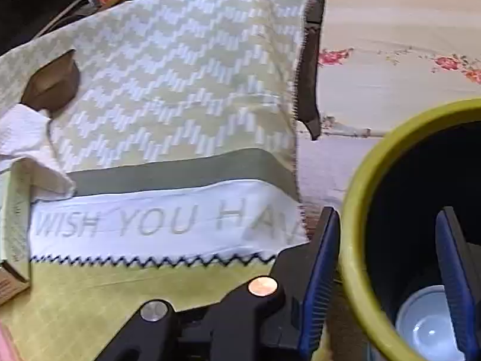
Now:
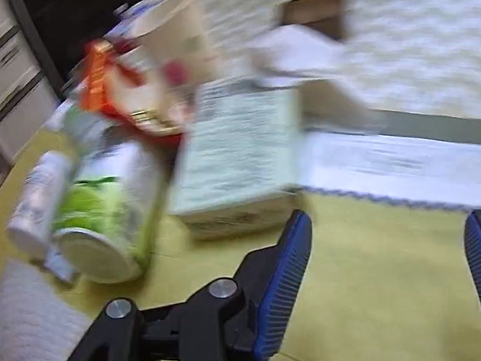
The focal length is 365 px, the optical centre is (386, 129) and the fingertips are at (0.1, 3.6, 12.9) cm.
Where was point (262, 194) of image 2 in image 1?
out of view
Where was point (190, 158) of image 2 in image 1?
out of view
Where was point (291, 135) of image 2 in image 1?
[4, 215]
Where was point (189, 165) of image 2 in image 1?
out of view
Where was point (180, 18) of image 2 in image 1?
out of view
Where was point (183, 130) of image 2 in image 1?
out of view
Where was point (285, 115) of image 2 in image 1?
[3, 197]
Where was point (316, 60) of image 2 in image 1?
[26, 137]
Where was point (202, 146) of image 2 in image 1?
out of view
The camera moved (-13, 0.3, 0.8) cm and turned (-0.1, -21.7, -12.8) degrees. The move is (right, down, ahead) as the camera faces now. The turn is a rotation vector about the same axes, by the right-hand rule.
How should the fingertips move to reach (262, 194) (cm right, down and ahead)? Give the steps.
Match in image 1: out of view, so can't triangulate
Depth by eye ≈ 17.0 cm
Right of the camera ≈ -6.1 cm
Down from the camera ≈ 3.2 cm
Offset = (right, down, depth) - fingertips = (-6.1, 3.2, 17.0) - (0.1, 3.6, 12.9) = (-6.2, -0.4, 4.1) cm
Would the fingertips close on that exact spot? no
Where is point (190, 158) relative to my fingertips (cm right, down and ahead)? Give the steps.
Match in image 1: out of view, so can't triangulate
Depth by eye ≈ 19.5 cm
Right of the camera ≈ -11.7 cm
Down from the camera ≈ 1.8 cm
Offset = (right, down, depth) - fingertips = (-11.7, 1.8, 19.5) - (0.1, 3.6, 12.9) = (-11.8, -1.8, 6.6) cm
Would the fingertips close on that exact spot? no
